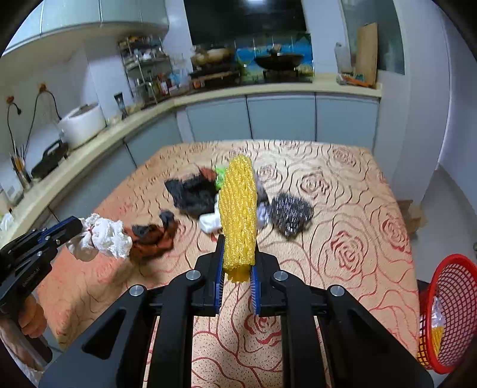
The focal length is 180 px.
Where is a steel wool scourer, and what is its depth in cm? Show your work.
Location: (291, 213)
Edge pixels: (276, 230), (302, 198)
Size in the image = √((302 − 276)² + (230 − 198)²) = 41 px
Real size ≈ 5.5 cm
Depth = focal length × real size ÷ size in the image = 180 × 5.5 ÷ 41 = 24.1 cm
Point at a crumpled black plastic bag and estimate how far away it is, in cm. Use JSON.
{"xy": [194, 194], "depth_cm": 27.2}
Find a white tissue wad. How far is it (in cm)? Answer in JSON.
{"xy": [210, 222], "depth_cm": 25.0}
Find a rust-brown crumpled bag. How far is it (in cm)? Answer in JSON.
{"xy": [152, 239], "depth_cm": 23.4}
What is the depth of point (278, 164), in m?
0.380
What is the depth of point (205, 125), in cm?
100.9
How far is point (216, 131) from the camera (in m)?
1.019
